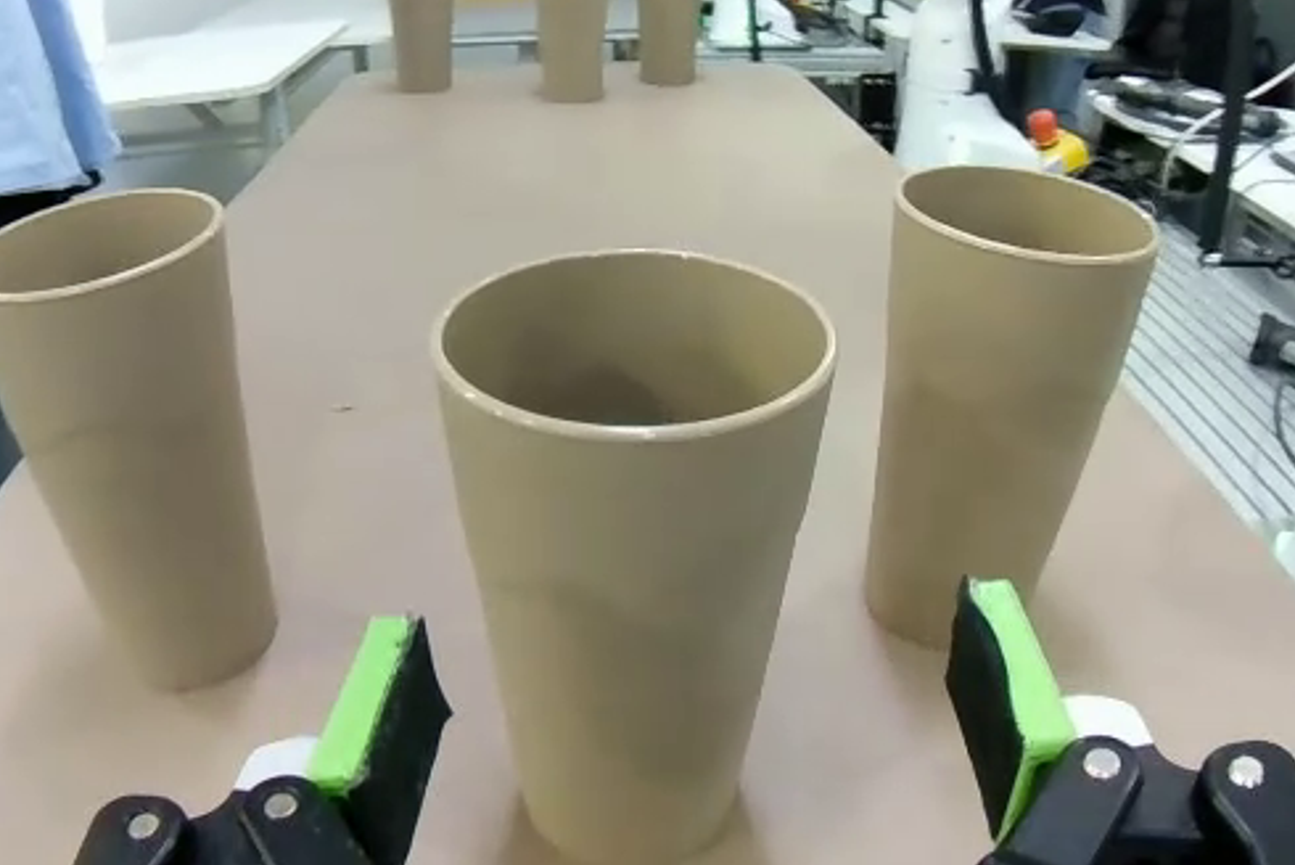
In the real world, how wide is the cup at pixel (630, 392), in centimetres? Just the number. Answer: 7.1
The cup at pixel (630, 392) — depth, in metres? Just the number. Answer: 0.253
